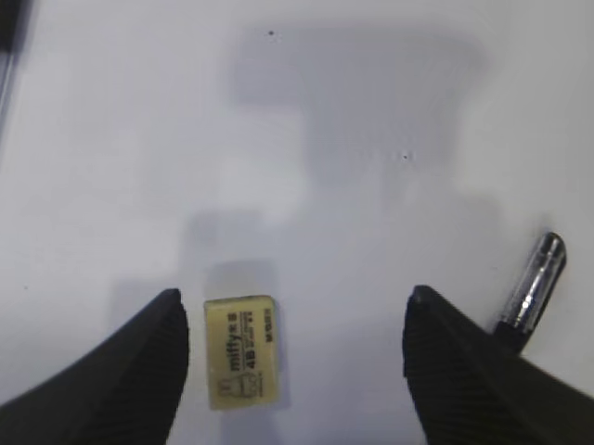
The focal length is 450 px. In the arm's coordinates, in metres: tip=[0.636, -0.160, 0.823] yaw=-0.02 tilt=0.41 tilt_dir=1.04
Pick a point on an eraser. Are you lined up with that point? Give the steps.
Eraser: at (241, 349)
Spot straight below the gripper: (269, 270)
Gap right in the image ≈ -0.012 m
Gap up in the image ≈ -0.021 m
Image right, in the arm's axes = (cos(yaw), sin(yaw)) = (cos(-0.02), sin(-0.02)) = (1.000, -0.020)
Image up, in the arm's axes = (-sin(yaw), cos(yaw)) = (0.020, 1.000)
Move = gap right · image right + gap up · image up = -0.012 · (1.000, -0.020) + (-0.021) · (0.020, 1.000) = (-0.012, -0.021) m
New position = tip + move = (0.636, -0.160) + (-0.012, -0.021) = (0.624, -0.181) m
Length of the move = √((-0.012)² + (-0.021)²) = 0.024 m
Lined up (within 0.02 m)? 0.024 ≥ 0.02, so no
